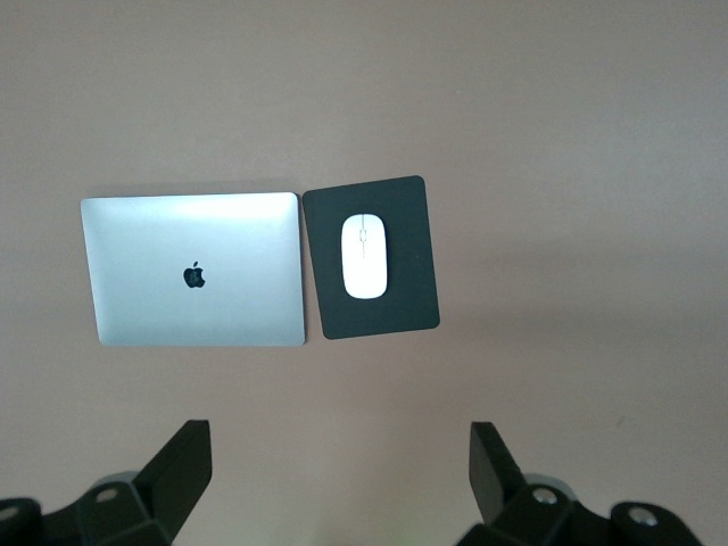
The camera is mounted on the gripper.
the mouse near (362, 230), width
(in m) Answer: Looks like 0.058 m.
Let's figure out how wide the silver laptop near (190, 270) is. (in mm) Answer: Approximately 210 mm.
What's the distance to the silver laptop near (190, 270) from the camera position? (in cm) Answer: The silver laptop near (190, 270) sits about 61.0 cm away.
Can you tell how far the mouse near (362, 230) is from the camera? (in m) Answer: Maybe 0.575 m.
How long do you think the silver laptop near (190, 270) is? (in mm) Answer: 305 mm.
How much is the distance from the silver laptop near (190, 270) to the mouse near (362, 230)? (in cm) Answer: Around 24.7 cm.
